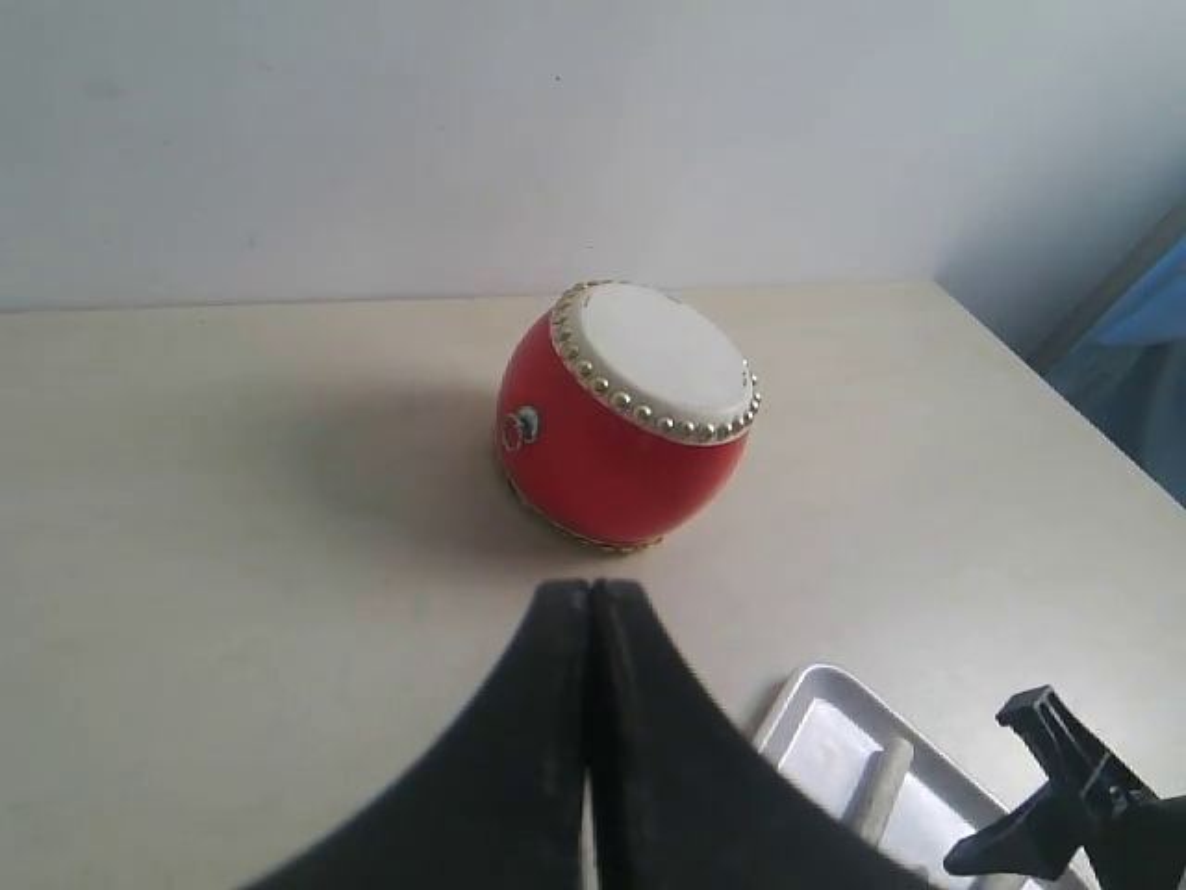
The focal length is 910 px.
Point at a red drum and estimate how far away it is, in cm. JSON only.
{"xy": [627, 399], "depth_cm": 44.2}
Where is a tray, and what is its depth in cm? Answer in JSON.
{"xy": [829, 722], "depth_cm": 48.5}
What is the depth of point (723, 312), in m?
0.778
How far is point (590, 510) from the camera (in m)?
0.475
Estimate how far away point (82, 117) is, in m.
0.410
